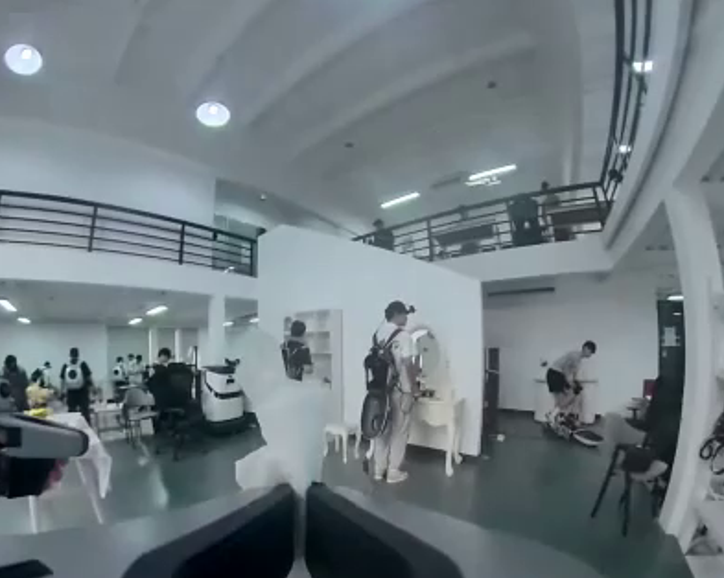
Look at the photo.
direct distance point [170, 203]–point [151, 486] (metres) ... 4.47
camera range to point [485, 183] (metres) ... 7.52
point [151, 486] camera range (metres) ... 1.65
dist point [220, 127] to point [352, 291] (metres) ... 4.30
